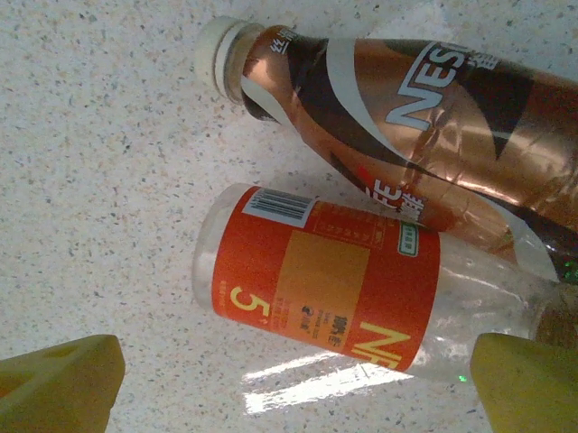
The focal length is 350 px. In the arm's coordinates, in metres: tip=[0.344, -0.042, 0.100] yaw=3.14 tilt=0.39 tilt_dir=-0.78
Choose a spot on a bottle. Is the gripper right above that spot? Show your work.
Bottle: pixel (456, 135)
Spot straight below the gripper: (319, 305)
Offset right in the picture ≈ 0.040 m
Offset up in the picture ≈ 0.056 m
Picture right, in the arm's axes = (cos(yaw), sin(yaw)) = (cos(3.14), sin(3.14)) = (-1.000, 0.002)
Picture up, in the arm's axes = (-sin(yaw), cos(yaw)) = (-0.002, -1.000)
Move = offset right × picture right + offset up × picture up = 0.040 × (-1.000, 0.002) + 0.056 × (-0.002, -1.000) = (-0.040, -0.056) m
New position = tip + move = (0.344, -0.042) + (-0.040, -0.056) = (0.304, -0.098) m
Distance to move = √((-0.040)² + (-0.056)²) = 0.069 m
Lined up (within 0.02 m)? 0.069 ≥ 0.02, so no
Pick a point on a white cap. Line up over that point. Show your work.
White cap: pixel (218, 36)
Spot straight below the gripper: (319, 305)
Offset right in the picture ≈ -0.046 m
Offset up in the picture ≈ 0.098 m
Picture right, in the arm's axes = (cos(yaw), sin(yaw)) = (cos(3.14), sin(3.14)) = (-1.000, 0.002)
Picture up, in the arm's axes = (-sin(yaw), cos(yaw)) = (-0.002, -1.000)
Move = offset right × picture right + offset up × picture up = -0.046 × (-1.000, 0.002) + 0.098 × (-0.002, -1.000) = (0.046, -0.098) m
New position = tip + move = (0.344, -0.042) + (0.046, -0.098) = (0.390, -0.140) m
Distance to move = √(0.046² + (-0.098)²) = 0.108 m
Lined up already (within 0.02 m)? 0.108 ≥ 0.02, so no
